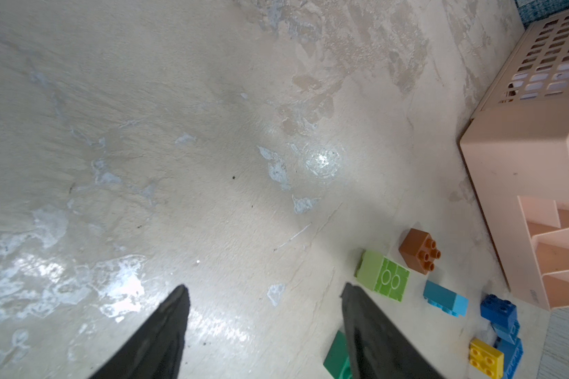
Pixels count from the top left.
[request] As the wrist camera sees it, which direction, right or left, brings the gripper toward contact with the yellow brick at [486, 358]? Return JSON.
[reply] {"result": "right"}
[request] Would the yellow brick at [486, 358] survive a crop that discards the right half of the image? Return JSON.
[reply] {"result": "no"}
